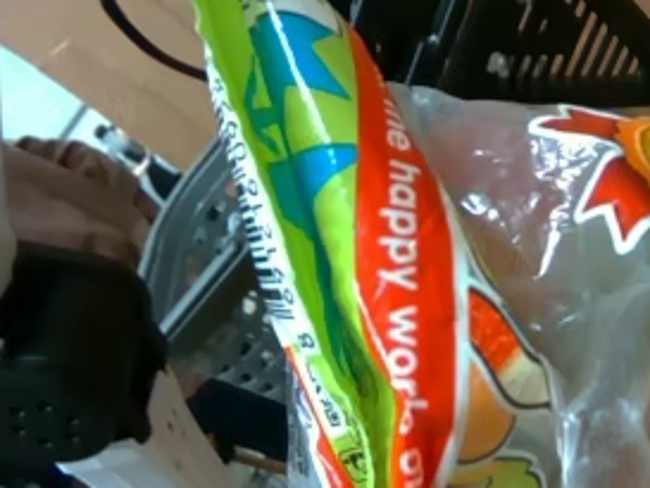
In the depth comparison of pixel [203, 341] and pixel [484, 410], the closer one is pixel [484, 410].
Of pixel [163, 424] and pixel [458, 296], the one with the larger depth is pixel [163, 424].
Given pixel [477, 332] and pixel [244, 363], the farther one from the lens is pixel [244, 363].
From the viewpoint of this photo, pixel [75, 472] is four hundred eleven millimetres away.
The Euclidean distance from pixel [203, 341] to pixel [477, 332] measures five hundred forty-six millimetres.
Between pixel [458, 296] and pixel [244, 363], the distance is five hundred seventy-seven millimetres.
Measured in 3D, the distance from pixel [163, 424] to pixel [75, 472] is forty-nine millimetres.
